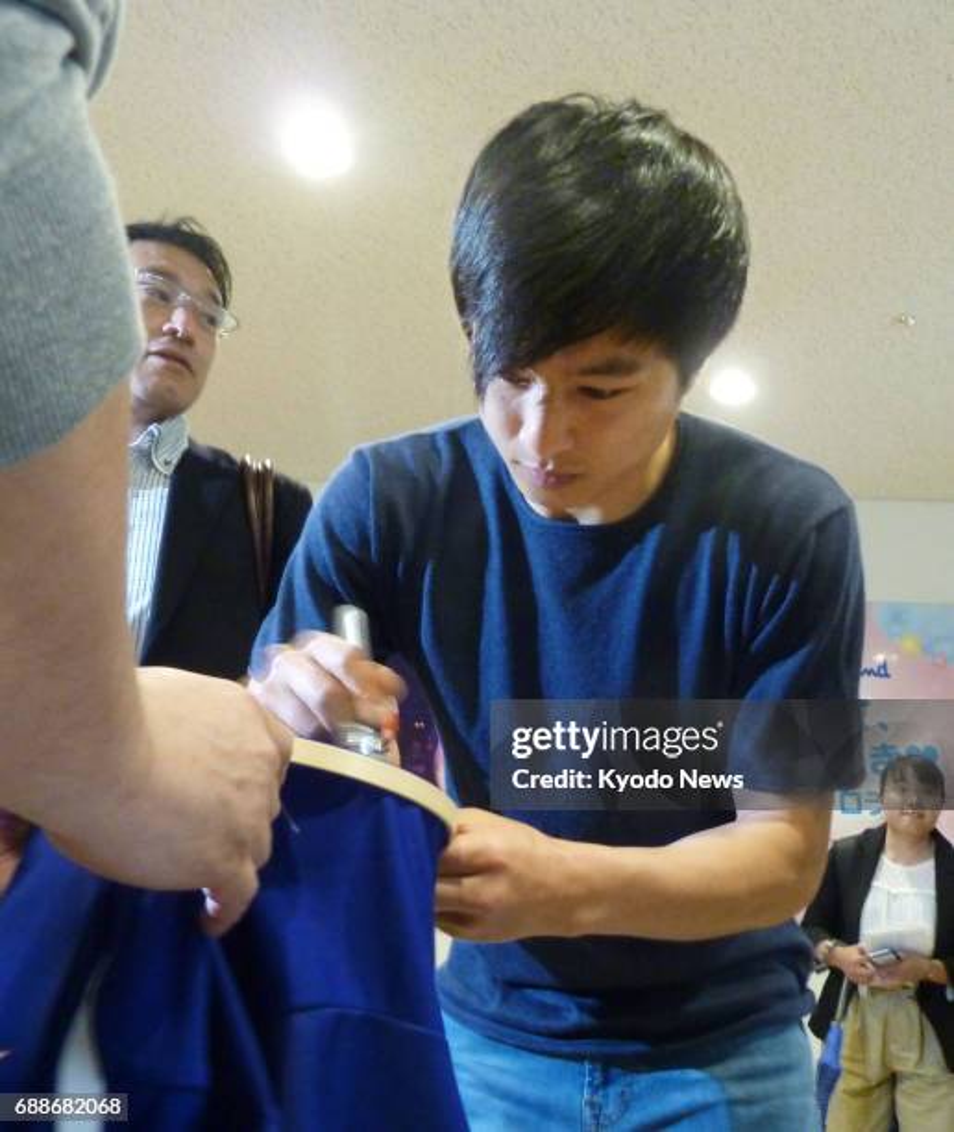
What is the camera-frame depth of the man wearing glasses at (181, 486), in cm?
95.5
